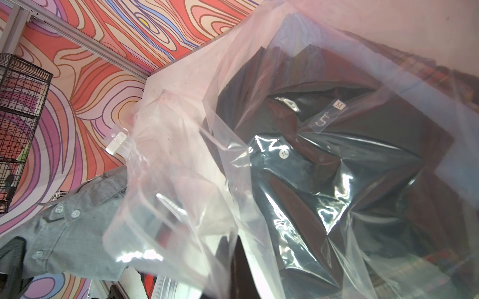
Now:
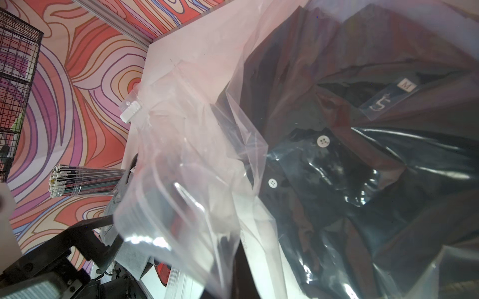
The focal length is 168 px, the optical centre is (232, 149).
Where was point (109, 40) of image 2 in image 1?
[111, 76]
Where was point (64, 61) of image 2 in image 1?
[70, 96]
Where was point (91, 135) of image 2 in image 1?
[91, 162]
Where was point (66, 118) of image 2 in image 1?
[69, 147]
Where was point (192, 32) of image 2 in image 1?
[183, 66]
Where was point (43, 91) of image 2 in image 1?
[49, 124]
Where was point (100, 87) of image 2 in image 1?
[101, 117]
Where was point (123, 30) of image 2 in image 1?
[123, 66]
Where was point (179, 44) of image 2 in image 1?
[172, 77]
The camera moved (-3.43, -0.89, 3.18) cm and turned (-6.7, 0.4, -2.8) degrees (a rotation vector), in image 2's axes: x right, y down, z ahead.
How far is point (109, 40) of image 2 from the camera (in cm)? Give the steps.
Same point in image 1: (111, 76)
Lens distortion: small, but non-square pixels can throw off triangulation
Depth by eye ≈ 63.6 cm
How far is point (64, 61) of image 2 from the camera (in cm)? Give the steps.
Same point in image 1: (70, 96)
Lens distortion: small, but non-square pixels can throw off triangulation
Depth by eye ≈ 55.3 cm
